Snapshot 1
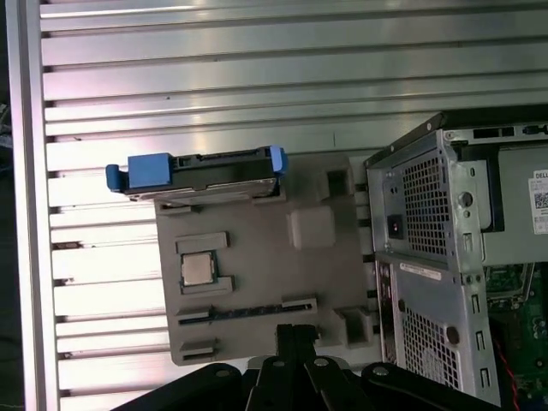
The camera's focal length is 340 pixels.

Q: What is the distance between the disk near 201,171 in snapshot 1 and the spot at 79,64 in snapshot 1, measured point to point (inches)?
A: ~10.8 inches
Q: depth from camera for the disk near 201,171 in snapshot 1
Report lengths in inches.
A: ~8.8 inches
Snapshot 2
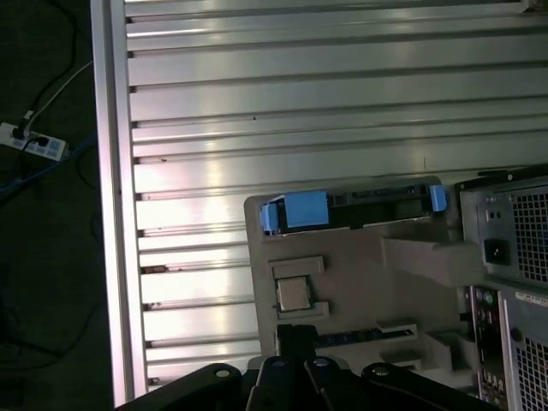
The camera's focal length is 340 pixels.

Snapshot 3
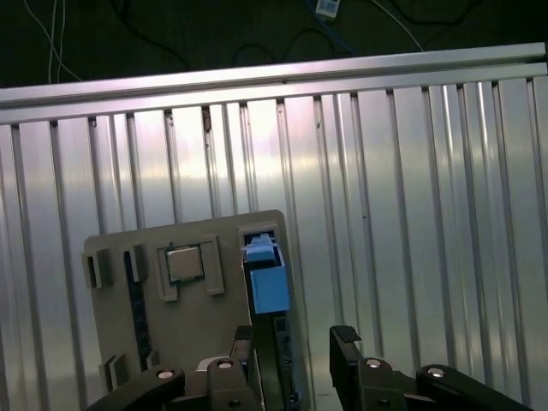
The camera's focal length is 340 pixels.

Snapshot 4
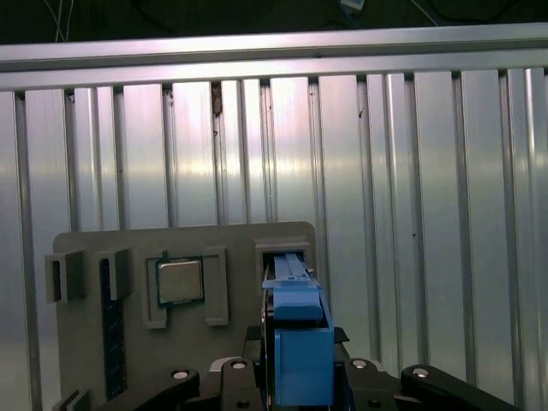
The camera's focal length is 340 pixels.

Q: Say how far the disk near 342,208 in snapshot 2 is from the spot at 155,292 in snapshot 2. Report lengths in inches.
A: ~9.6 inches
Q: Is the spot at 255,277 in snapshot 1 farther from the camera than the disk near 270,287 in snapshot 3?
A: Yes
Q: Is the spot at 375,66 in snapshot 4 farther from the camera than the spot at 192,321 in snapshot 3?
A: No
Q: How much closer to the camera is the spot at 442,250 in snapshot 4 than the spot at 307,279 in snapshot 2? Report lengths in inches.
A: 3.1 inches
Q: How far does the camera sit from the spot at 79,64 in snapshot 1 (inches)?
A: ~15.1 inches
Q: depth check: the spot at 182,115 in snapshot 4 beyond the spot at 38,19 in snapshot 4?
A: No
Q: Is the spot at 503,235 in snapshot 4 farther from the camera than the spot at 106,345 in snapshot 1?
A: No
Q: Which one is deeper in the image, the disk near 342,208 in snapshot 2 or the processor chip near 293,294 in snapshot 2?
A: The processor chip
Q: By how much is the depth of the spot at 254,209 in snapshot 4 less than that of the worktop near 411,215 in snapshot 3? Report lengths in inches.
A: 3.6 inches
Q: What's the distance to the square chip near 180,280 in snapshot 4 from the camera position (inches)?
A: ~10.2 inches
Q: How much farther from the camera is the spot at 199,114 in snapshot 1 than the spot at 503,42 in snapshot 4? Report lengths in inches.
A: 4.0 inches
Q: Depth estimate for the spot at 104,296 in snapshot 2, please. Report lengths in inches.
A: ~46.2 inches
